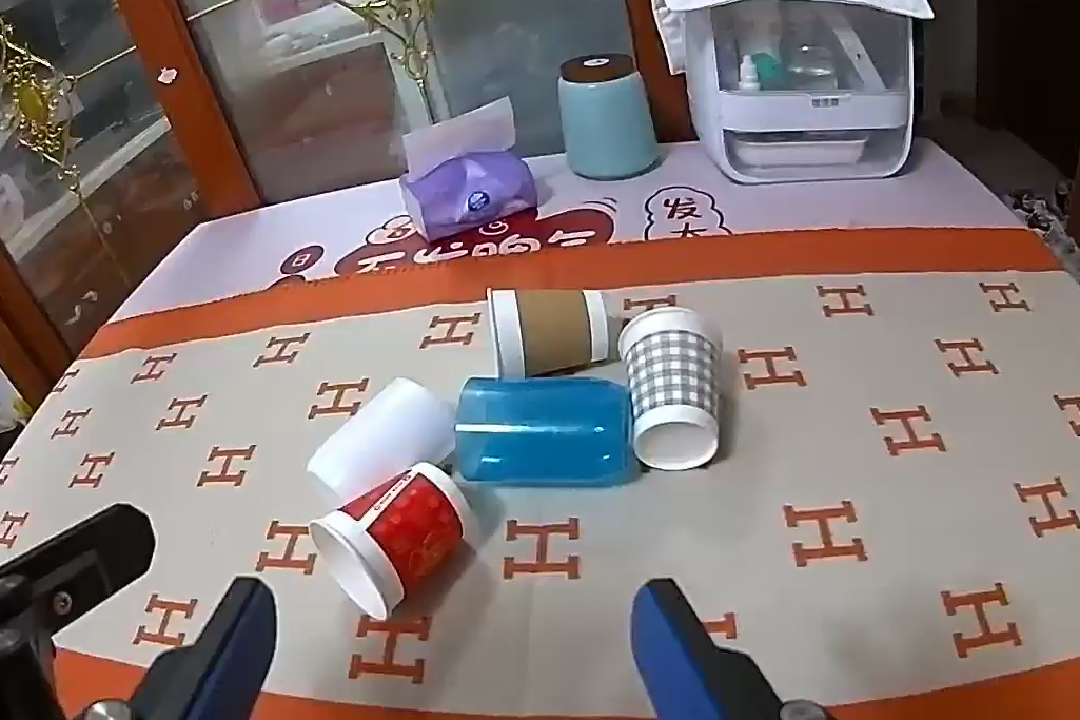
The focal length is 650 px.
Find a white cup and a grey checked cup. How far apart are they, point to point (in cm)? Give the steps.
White cup: at (373, 436), depth ≈ 41.3 cm
Grey checked cup: at (673, 384), depth ≈ 37.0 cm
Gap in the image plane ≈ 18.6 cm
Depth gap = 41.3 - 37.0 = 4.3 cm
Total distance = sqrt(gap in the image plane^2 + depth gap^2) = sqrt(18.6^2 + 4.3^2) = 19.1 cm
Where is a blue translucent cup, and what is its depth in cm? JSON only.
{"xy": [542, 428], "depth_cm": 38.5}
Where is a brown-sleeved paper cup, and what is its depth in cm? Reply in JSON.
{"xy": [547, 328], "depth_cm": 45.3}
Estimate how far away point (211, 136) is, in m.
0.865
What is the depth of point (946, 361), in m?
0.388
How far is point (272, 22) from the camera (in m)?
0.752
